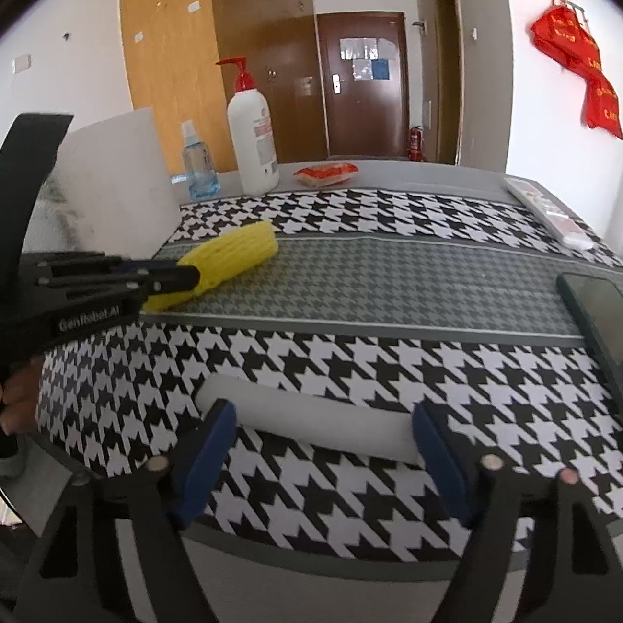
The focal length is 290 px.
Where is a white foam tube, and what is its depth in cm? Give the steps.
Location: (324, 422)
Endpoints: (305, 442), (314, 396)
Size in pixels = sqrt((314 - 305)^2 + (442 - 396)^2) = 47 px
True size: about 2.1 cm
Depth = focal length * true size / size in pixels = 290 * 2.1 / 47 = 13.0 cm
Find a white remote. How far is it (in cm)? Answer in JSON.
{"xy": [561, 225], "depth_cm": 22.5}
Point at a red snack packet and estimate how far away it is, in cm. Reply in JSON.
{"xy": [318, 176], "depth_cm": 33.7}
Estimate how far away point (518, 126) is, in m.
0.792
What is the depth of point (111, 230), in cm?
19.6
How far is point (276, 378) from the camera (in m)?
0.151
